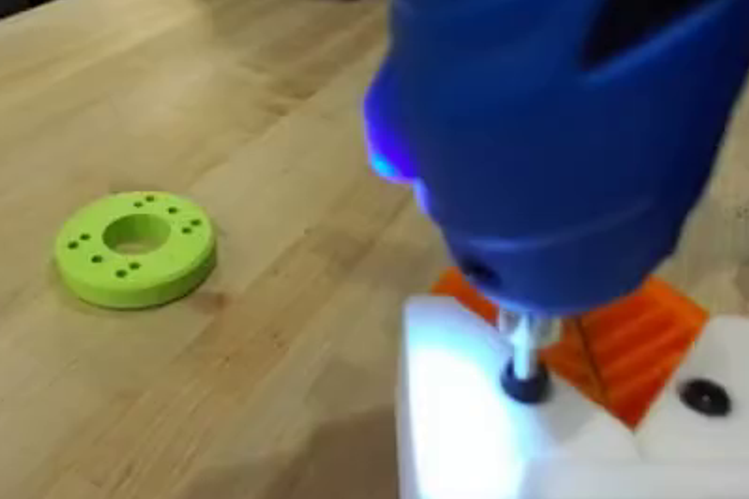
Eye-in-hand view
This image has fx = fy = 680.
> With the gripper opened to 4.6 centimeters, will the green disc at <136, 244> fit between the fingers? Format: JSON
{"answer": false}
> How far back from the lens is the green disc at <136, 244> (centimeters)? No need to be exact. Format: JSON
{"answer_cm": 42}
